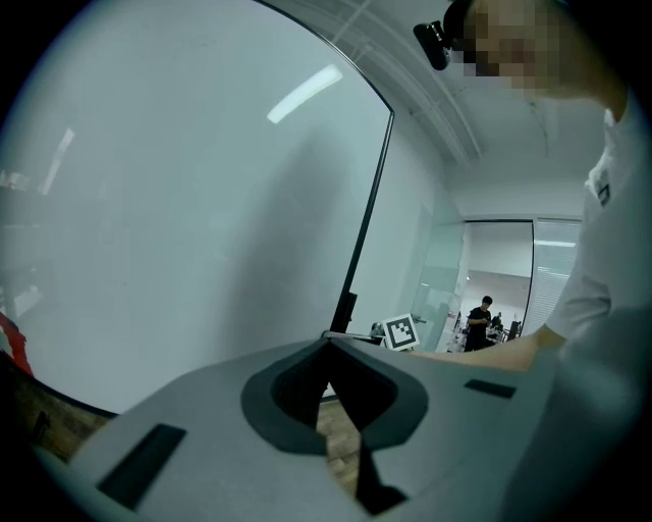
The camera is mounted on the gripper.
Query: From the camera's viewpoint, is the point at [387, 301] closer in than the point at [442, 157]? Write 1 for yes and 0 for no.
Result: 1
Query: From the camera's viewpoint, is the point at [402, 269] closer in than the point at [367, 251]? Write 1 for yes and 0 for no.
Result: 0
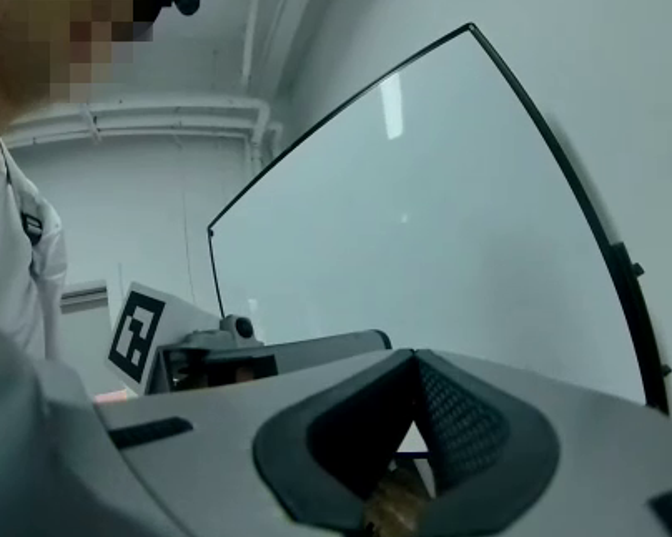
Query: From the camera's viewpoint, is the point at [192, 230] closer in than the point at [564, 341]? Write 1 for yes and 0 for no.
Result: 0
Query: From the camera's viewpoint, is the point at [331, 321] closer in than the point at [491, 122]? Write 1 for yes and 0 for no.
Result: 0
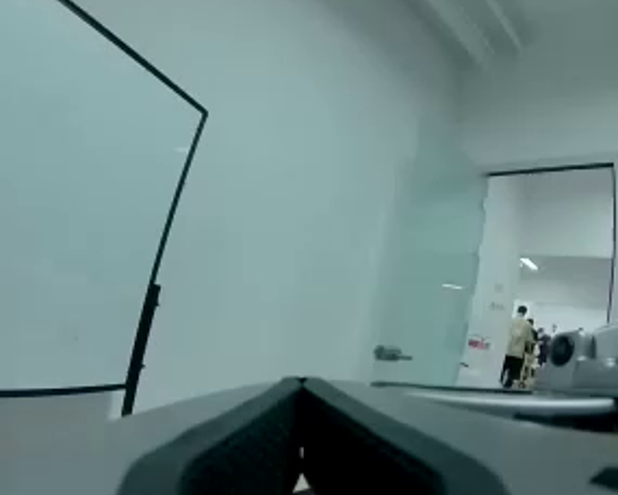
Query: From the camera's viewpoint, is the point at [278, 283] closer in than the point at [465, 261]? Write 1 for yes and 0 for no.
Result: 1
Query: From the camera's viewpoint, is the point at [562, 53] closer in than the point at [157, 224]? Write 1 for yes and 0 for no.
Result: 0
